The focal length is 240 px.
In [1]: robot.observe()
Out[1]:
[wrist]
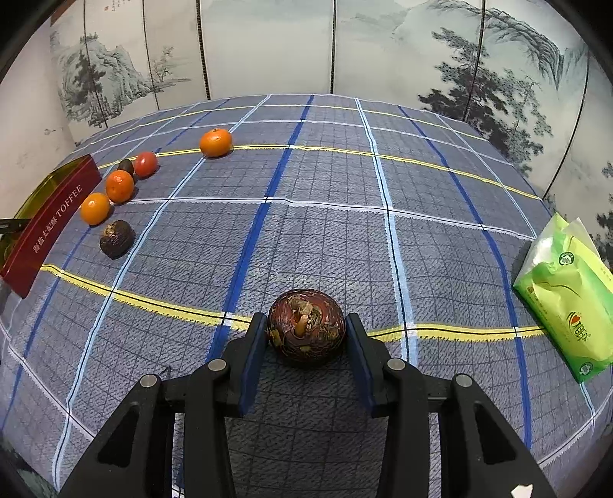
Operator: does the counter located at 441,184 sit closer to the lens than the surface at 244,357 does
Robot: No
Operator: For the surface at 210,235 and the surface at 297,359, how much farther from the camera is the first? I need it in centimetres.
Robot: About 6.8 cm.
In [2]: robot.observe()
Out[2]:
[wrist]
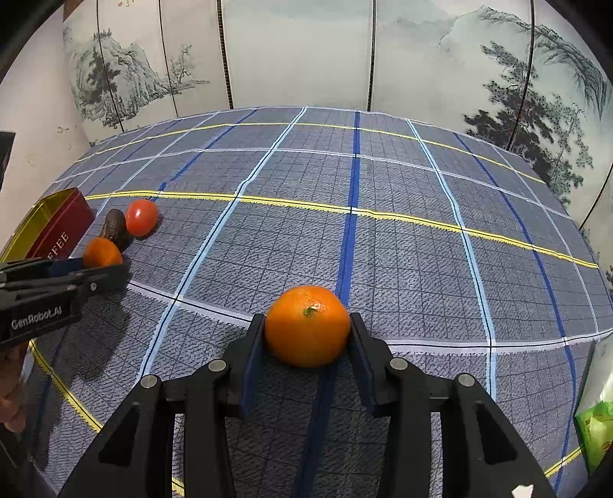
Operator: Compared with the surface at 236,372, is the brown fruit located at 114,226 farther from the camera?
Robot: Yes
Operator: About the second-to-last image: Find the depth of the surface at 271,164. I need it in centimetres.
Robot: Approximately 23.6 cm.
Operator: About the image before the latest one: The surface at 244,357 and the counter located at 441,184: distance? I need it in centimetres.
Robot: It comes to 25.6 cm.
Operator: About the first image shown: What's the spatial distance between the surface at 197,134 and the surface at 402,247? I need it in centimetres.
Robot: That's roughly 35.0 cm.
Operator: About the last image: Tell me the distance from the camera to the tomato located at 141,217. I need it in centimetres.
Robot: Somewhere near 16.4 cm.
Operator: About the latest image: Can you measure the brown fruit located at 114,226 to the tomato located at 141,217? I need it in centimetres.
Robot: It's about 2.8 cm.
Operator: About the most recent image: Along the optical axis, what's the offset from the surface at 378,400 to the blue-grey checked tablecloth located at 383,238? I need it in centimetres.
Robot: The gap is 10.6 cm.
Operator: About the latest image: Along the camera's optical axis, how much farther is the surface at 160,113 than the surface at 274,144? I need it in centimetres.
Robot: 63.7 cm, approximately.
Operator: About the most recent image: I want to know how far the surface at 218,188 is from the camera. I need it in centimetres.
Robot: Depth: 21.8 cm.
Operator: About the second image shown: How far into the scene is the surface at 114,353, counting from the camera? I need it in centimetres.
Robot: Estimated at 11.0 cm.
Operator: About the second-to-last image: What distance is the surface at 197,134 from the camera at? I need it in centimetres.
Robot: About 31.6 cm.
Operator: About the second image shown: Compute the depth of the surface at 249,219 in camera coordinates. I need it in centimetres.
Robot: Its depth is about 18.5 cm.
